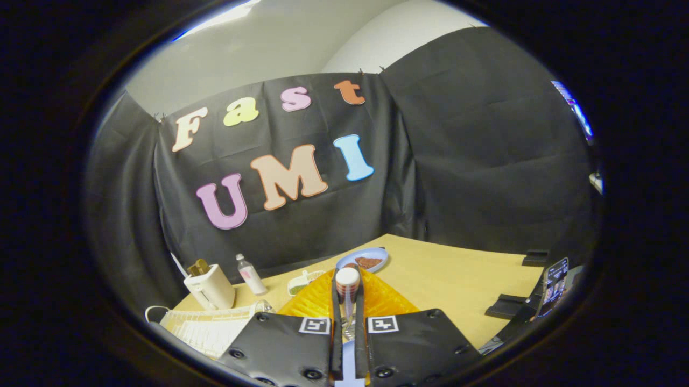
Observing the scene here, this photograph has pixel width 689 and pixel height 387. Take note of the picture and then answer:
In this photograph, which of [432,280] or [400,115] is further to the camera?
[400,115]

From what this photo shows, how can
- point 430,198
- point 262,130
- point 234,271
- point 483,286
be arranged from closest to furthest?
point 483,286, point 234,271, point 262,130, point 430,198

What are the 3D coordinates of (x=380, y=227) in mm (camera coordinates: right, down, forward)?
(197, 186, 1052)

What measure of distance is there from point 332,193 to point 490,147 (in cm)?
95.2

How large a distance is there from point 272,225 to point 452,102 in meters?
1.335

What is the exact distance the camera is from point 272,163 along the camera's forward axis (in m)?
0.914

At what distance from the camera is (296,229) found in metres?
0.951

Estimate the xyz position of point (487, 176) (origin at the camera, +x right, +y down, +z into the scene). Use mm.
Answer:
(739, -153, 710)

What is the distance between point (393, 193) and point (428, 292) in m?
0.821

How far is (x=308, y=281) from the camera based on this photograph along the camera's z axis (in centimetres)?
58.9

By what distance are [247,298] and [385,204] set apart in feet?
3.101

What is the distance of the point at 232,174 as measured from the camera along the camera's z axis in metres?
0.824

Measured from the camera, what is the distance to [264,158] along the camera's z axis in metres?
0.896

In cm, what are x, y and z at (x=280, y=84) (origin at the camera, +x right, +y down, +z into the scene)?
(-50.0, -99.0, 94.4)

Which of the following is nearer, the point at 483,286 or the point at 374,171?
the point at 483,286

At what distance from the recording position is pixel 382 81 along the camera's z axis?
44.97 inches

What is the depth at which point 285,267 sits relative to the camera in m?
0.921

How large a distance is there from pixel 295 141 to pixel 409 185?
0.798 metres

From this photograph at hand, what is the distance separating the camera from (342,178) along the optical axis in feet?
3.457

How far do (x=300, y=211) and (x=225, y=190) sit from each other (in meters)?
0.461

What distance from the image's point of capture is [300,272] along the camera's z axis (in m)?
0.727

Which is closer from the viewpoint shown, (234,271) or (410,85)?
(234,271)

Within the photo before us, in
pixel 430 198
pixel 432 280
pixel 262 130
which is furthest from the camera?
pixel 430 198
